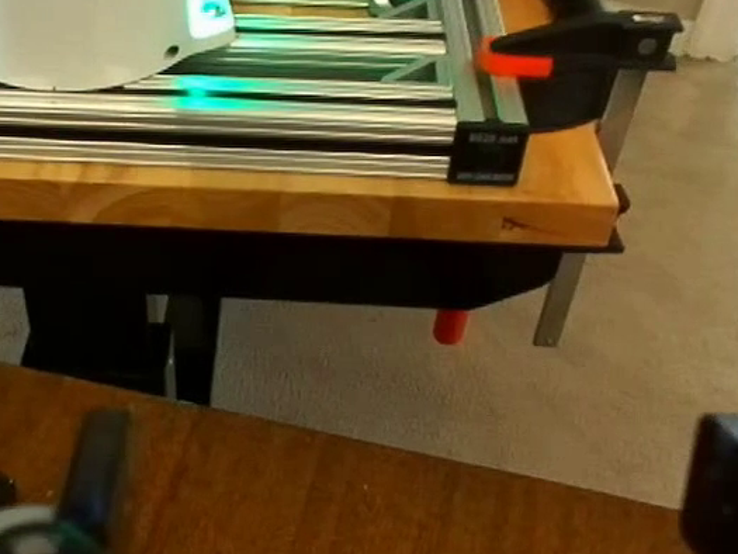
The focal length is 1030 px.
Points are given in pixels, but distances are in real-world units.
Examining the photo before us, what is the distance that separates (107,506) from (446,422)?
1.417m

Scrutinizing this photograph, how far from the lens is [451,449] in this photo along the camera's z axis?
148.3 centimetres

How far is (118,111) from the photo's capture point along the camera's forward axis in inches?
21.72

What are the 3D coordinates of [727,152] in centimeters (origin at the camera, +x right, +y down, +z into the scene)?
(68.1, -23.7, 214.5)

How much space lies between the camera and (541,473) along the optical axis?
146.5cm

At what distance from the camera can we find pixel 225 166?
571 mm

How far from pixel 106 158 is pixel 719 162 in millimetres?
1753

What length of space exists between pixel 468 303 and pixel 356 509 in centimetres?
21.8

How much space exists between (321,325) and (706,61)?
49.07 inches

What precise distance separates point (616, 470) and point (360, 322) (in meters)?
0.441

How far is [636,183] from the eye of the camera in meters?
2.035

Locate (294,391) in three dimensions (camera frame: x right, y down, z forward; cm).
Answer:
(-11.3, 17.2, 153.5)

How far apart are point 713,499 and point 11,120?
47.5 cm

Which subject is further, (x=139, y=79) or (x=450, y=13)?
(x=450, y=13)

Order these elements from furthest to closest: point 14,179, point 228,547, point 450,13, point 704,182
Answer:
point 704,182, point 450,13, point 14,179, point 228,547

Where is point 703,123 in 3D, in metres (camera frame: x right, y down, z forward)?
(0.659, -0.305, 2.224)

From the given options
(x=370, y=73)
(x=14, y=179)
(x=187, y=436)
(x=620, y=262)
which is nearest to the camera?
(x=187, y=436)

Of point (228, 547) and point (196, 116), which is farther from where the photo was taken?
point (196, 116)

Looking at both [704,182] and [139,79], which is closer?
[139,79]

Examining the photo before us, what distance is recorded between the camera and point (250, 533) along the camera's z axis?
0.431m

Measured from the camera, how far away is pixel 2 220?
570 millimetres

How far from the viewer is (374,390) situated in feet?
5.101

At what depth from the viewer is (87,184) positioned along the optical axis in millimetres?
557
